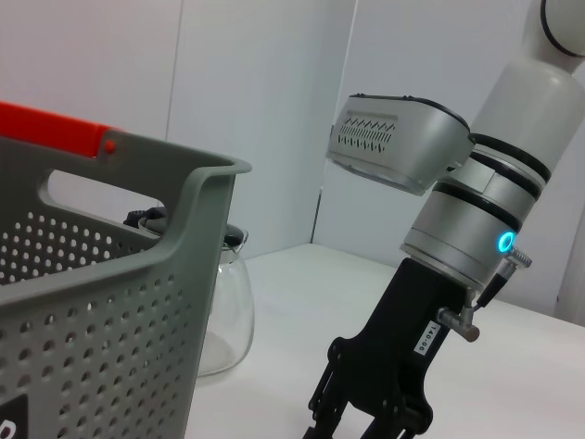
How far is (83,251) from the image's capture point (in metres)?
0.397

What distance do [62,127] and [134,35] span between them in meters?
0.188

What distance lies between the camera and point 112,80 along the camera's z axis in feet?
1.765

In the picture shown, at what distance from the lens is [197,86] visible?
2.109 feet

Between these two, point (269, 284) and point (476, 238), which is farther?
point (269, 284)

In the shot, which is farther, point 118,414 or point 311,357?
point 311,357

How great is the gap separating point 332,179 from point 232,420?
0.609 m

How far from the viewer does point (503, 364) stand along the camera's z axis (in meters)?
0.616

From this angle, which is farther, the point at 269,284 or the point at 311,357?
the point at 269,284

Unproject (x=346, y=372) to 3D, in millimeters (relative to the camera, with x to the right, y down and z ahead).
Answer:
(34, 99, 363)

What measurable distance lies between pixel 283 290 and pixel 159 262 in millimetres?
490

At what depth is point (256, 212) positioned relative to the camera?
2.694ft

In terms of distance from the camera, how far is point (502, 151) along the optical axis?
34.3 centimetres

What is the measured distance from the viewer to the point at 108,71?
53.1cm

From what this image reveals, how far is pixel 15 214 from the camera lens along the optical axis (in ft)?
1.364

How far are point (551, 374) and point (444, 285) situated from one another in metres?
0.348

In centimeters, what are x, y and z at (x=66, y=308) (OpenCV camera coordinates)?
(-8.4, 3.3, 20.9)

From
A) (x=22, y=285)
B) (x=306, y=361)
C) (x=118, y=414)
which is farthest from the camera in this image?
(x=306, y=361)

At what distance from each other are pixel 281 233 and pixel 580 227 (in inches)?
17.33

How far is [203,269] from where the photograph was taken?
0.297 metres

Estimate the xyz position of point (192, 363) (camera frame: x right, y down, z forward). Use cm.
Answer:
(-5.5, 8.0, 31.3)

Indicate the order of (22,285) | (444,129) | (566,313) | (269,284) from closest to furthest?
1. (22,285)
2. (444,129)
3. (269,284)
4. (566,313)

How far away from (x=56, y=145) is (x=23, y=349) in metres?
0.237
